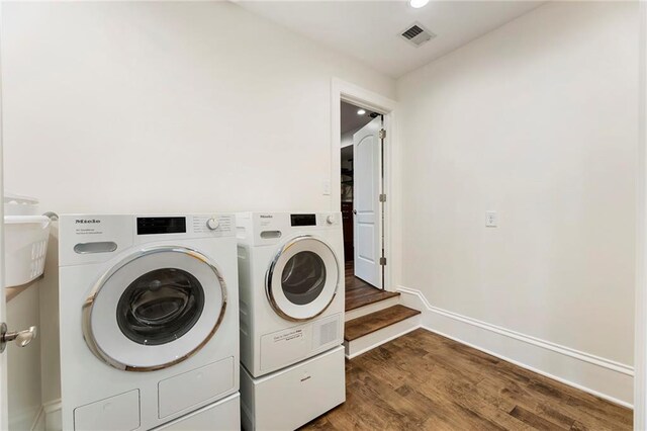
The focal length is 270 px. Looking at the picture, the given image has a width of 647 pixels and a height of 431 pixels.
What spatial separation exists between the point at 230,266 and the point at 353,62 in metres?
2.15

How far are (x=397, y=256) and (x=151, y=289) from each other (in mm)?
2222

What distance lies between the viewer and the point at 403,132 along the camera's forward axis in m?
2.73

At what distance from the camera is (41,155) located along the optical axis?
1260mm

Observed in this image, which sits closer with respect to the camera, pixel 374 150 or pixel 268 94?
pixel 268 94

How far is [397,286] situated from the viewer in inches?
108

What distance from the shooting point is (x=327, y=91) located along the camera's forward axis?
2246 millimetres

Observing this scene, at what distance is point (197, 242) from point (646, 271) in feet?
4.57

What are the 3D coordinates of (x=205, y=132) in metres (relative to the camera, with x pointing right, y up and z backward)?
(-0.75, 0.53, -1.69)

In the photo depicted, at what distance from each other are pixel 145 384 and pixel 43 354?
0.68m

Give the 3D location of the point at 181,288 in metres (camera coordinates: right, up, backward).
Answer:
(-0.63, -0.32, -1.17)

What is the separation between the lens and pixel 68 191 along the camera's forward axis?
51.7 inches

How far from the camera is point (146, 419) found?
1.02 metres

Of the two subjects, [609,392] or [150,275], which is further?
[609,392]

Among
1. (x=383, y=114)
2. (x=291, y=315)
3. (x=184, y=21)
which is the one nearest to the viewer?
(x=291, y=315)

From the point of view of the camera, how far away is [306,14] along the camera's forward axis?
1893 mm

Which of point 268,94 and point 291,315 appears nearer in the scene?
point 291,315

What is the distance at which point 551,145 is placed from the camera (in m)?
1.78

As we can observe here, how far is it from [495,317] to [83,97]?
2.99 m

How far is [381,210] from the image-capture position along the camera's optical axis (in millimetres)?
2793

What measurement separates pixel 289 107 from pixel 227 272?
139cm

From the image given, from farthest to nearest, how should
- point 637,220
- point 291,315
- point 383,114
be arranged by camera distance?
point 383,114 > point 291,315 > point 637,220

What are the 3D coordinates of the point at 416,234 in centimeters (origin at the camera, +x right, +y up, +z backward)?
(91, -18, -262)
